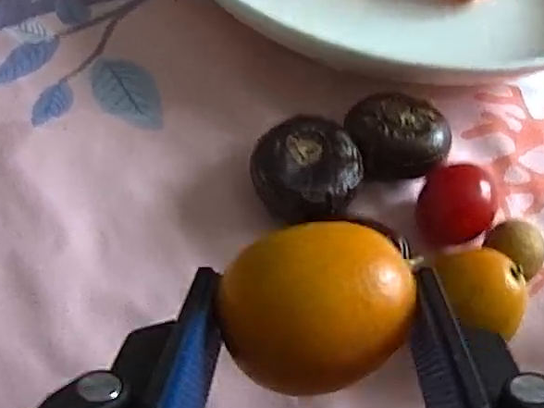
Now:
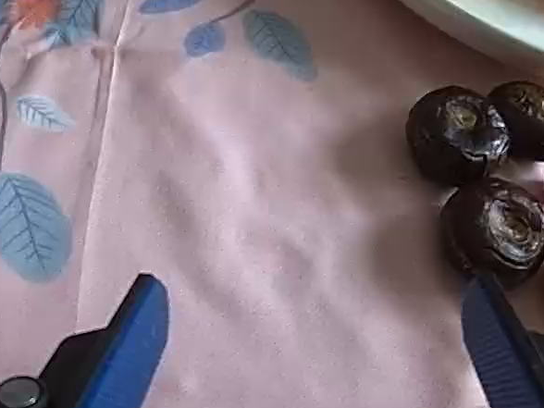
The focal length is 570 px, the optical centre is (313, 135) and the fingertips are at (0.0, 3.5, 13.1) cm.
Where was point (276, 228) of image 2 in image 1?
[119, 292]
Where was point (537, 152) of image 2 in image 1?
[403, 171]
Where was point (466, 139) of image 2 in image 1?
[308, 176]
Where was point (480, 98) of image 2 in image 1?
[329, 124]
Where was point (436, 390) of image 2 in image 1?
out of view
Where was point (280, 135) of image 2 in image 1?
[123, 194]
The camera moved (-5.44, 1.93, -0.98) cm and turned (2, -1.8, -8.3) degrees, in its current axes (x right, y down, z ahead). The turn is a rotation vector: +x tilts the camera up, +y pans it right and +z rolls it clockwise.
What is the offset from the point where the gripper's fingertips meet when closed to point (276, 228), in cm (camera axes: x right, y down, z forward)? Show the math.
Match in image 1: (119, 292)
Lens distortion: too large to triangulate
Depth by eye ≈ 18.8 cm
Right of the camera = (x − centre x) × depth ÷ focal length = (276 − 313) × 18.8 ÷ 570 = -1.2 cm
Down from the camera = (y − centre y) × depth ÷ focal length = (228 − 135) × 18.8 ÷ 570 = 3.1 cm
Offset = (right, down, depth) − fingertips = (-1.2, 3.1, 18.8) − (0.0, 3.5, 13.1) = (-1.2, -0.4, 5.7) cm
Between the fingers? no
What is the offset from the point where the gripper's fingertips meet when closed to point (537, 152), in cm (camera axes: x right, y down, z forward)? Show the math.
Match in image 1: (403, 171)
Lens distortion: too large to triangulate
Depth by eye ≈ 21.6 cm
Right of the camera ≈ 9.0 cm
Down from the camera ≈ 0.7 cm
Offset = (right, down, depth) − fingertips = (9.0, 0.7, 21.6) − (0.0, 3.5, 13.1) = (9.0, -2.8, 8.5) cm
Between the fingers? no
